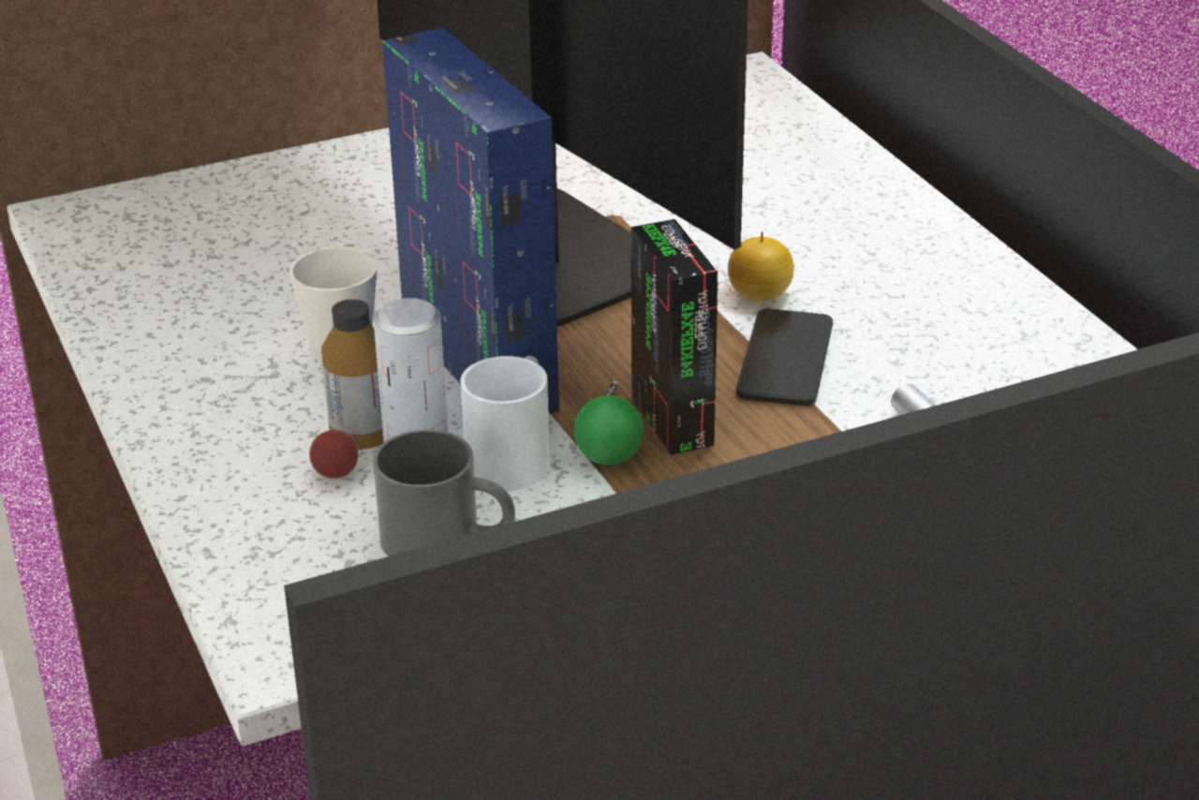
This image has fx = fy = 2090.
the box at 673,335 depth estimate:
1.66 meters.
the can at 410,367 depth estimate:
1.65 meters.
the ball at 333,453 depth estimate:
1.67 meters.
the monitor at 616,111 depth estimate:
1.81 meters.
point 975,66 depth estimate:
2.05 meters.
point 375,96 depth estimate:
2.21 meters.
